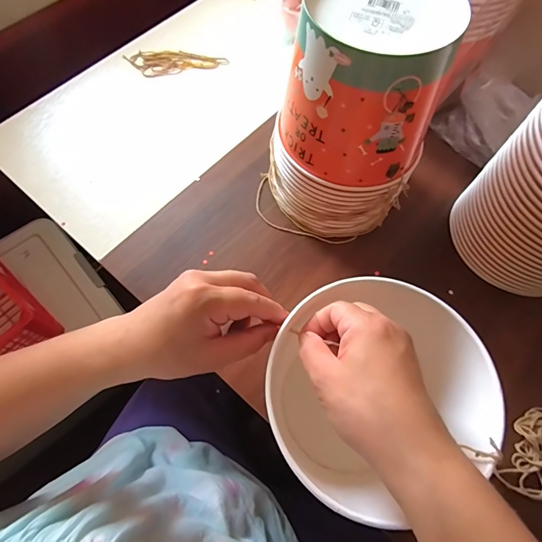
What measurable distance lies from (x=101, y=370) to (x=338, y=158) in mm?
275

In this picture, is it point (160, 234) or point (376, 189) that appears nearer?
point (376, 189)

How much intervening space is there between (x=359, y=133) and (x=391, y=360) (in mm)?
206

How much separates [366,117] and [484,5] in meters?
0.194

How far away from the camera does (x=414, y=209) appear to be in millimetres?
473

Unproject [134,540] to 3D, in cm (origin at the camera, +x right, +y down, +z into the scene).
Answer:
(-9.6, 19.0, 25.1)

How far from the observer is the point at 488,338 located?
16.02 inches

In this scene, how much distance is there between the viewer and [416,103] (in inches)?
11.66

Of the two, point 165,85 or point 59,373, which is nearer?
point 59,373

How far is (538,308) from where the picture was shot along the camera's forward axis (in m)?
0.414

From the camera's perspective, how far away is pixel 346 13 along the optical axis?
29.1 centimetres

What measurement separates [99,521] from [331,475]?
0.196 m

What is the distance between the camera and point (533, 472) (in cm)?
34.1

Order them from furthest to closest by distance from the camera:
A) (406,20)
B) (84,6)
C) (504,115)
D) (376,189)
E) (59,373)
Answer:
(84,6), (504,115), (376,189), (406,20), (59,373)

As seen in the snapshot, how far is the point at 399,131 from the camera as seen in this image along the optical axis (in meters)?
0.315

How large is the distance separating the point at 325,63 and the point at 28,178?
0.425m

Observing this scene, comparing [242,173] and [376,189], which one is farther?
[242,173]

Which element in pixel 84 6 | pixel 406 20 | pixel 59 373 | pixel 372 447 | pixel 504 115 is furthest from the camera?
pixel 84 6

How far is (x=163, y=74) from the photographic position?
57.7cm

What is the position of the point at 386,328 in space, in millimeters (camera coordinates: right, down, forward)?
(71, 35, 218)

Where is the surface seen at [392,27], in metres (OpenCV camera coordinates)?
(0.097, -0.195, 0.286)

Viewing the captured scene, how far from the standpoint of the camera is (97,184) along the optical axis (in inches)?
18.81

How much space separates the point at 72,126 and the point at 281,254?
1.203ft
